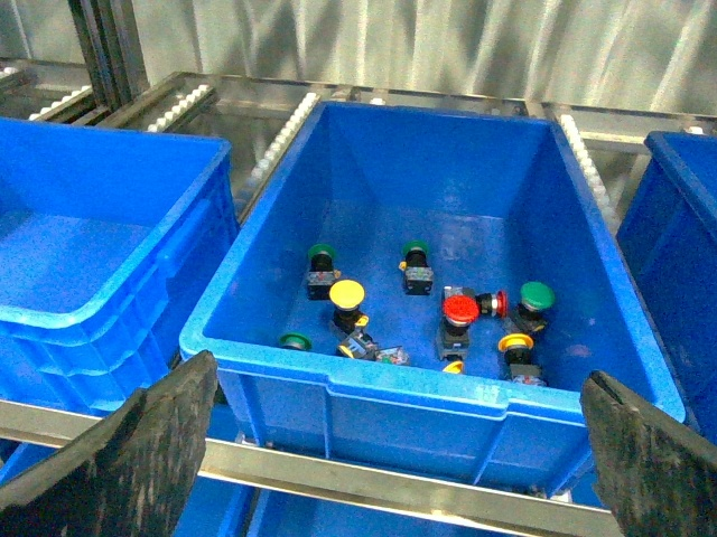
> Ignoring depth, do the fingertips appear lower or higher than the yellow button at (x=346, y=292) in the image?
The fingertips are lower in the image.
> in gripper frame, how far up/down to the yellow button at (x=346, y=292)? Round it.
In the tool frame, the vertical correction needed to align with the yellow button at (x=346, y=292) is 9 in down.
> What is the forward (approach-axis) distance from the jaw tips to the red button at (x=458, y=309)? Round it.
The red button at (x=458, y=309) lies ahead of the gripper tips, along the gripper axis, by 14 in.
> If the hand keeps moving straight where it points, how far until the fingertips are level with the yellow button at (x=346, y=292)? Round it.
Along where the gripper points, the separation between its tips and the yellow button at (x=346, y=292) is 15 in.
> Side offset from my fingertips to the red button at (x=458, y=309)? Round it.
To line the gripper up with the red button at (x=458, y=309), it needs to move 4 in to the right.
